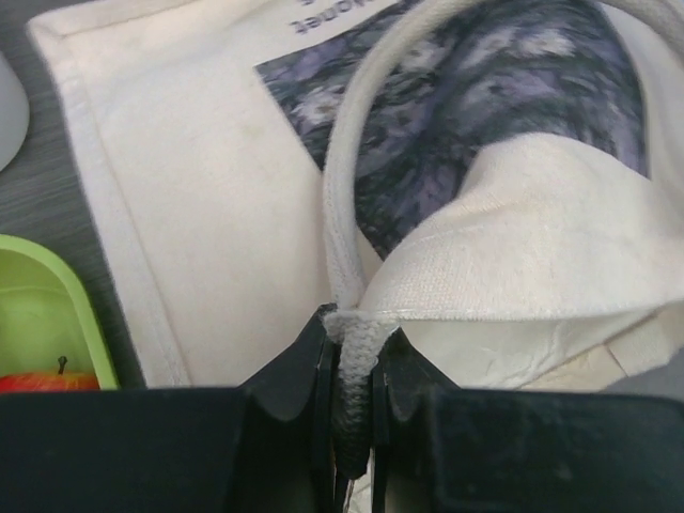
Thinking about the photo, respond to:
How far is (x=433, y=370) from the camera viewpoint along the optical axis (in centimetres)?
8.9

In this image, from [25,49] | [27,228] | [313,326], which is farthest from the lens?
[25,49]

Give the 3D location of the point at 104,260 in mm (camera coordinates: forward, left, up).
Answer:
(354, 179, -3)

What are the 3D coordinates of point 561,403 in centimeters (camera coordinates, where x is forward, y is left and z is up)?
(3.3, -1.6, -1.1)

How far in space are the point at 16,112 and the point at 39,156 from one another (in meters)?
0.035

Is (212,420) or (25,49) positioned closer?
(212,420)

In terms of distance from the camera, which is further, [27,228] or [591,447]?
[27,228]

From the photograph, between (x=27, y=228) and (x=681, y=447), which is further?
(x=27, y=228)

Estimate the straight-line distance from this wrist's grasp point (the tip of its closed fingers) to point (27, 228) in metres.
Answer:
0.316

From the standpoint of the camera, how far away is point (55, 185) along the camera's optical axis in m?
0.363

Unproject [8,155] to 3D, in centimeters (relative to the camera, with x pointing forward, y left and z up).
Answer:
(34.9, 24.8, 7.5)

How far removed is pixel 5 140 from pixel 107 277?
0.398 ft

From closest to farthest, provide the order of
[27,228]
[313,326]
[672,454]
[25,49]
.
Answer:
[672,454] < [313,326] < [27,228] < [25,49]

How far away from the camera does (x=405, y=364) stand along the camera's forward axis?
0.093 m

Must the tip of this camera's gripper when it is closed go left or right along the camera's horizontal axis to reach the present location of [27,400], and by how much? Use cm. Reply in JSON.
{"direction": "left", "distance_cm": 2.6}

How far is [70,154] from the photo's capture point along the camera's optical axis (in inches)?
14.57

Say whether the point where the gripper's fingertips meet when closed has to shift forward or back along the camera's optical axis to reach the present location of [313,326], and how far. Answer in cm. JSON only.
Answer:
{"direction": "back", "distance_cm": 3.1}

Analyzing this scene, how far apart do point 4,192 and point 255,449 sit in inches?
15.92

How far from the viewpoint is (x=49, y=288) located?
32.7 centimetres

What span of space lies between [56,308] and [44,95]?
176mm

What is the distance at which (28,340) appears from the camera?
332mm

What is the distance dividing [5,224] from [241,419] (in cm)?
39.7

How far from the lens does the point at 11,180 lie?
1.180 feet

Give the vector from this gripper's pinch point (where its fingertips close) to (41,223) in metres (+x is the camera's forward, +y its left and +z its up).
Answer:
(0.205, 0.230, 0.043)

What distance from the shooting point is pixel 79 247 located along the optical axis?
35.4cm

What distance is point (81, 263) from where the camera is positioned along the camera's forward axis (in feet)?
1.152
